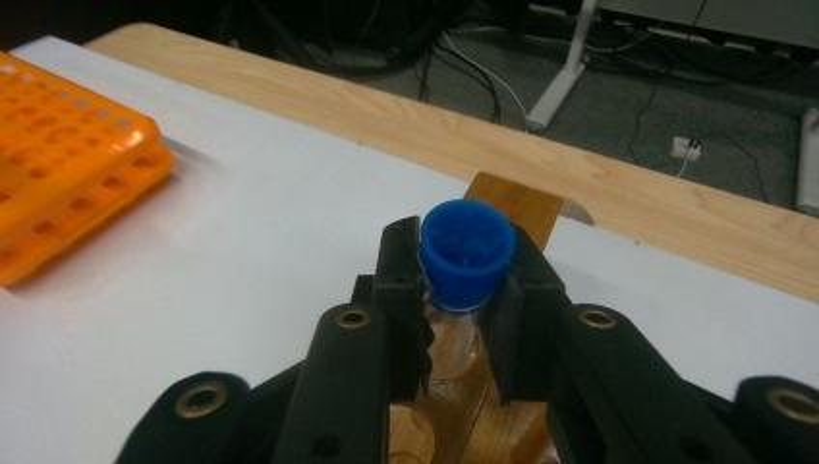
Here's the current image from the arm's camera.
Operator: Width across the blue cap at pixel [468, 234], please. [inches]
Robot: 0.7 inches, roughly.
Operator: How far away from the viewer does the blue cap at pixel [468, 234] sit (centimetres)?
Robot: 8.6 centimetres or so.
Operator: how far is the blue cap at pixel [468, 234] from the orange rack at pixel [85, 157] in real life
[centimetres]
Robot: About 25.6 centimetres apart.
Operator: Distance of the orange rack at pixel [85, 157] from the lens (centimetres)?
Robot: The orange rack at pixel [85, 157] sits about 24.1 centimetres away.
